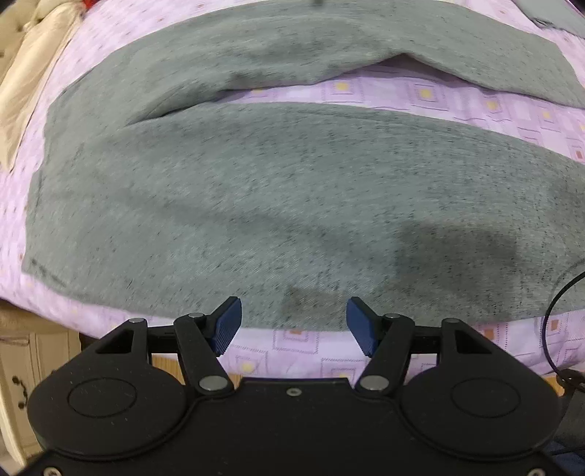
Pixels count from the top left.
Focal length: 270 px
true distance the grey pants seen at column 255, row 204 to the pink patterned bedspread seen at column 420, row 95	7 in
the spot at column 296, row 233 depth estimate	8 in
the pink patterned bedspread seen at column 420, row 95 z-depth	8 in
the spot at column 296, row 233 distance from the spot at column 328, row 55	6 in
